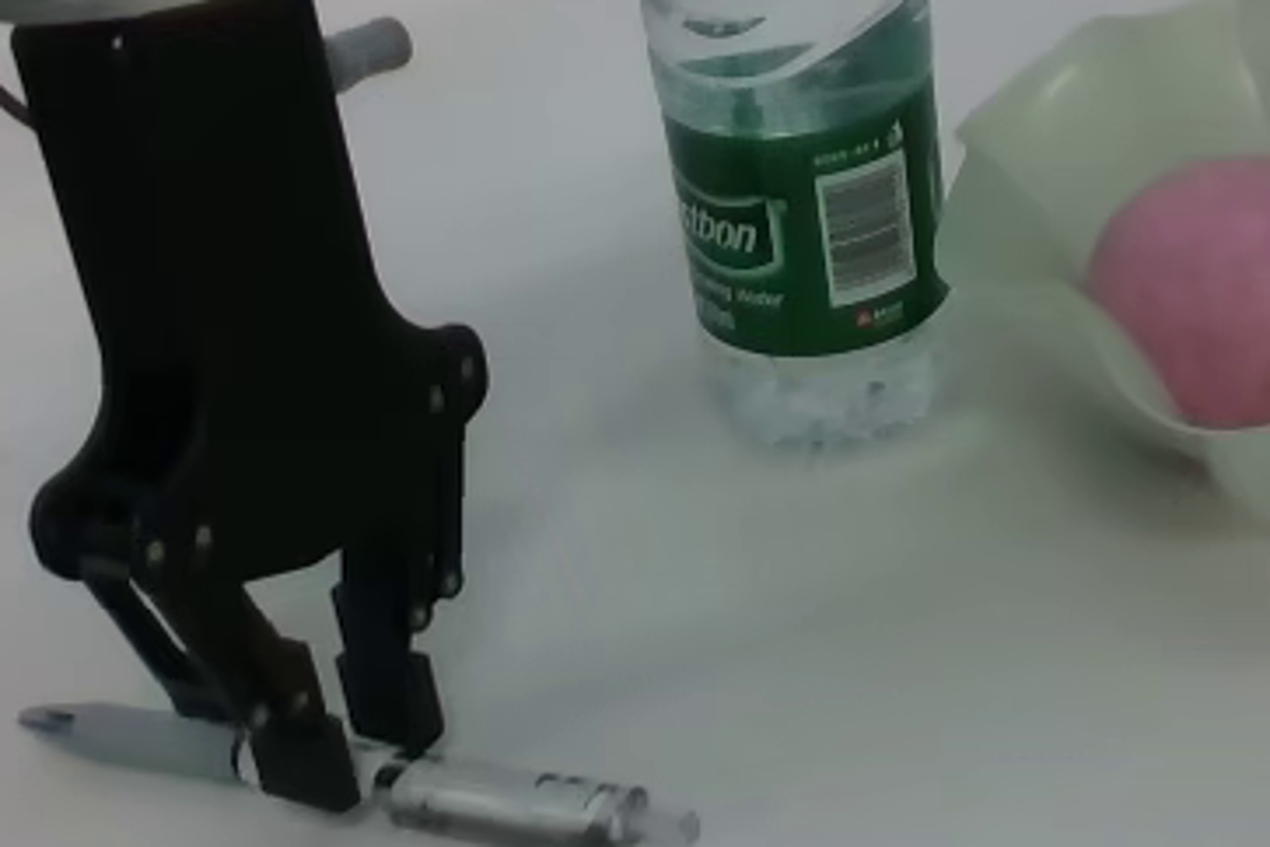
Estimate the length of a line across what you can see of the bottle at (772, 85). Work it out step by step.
Real span ~ 5.7 cm
Edges: (660, 100), (931, 64)
Span in the image = sqrt((931 - 660)**2 + (100 - 64)**2) = 273 px
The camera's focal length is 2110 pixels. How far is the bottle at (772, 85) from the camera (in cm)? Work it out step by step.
Depth = focal length * real span / span in the image = 2110 * 5.7 / 273 = 44.1 cm
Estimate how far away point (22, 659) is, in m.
0.464
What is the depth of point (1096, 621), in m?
0.424
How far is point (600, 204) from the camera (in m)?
0.602
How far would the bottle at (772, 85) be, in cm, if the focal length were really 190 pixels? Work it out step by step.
Depth = focal length * real span / span in the image = 190 * 5.7 / 273 = 4.0 cm
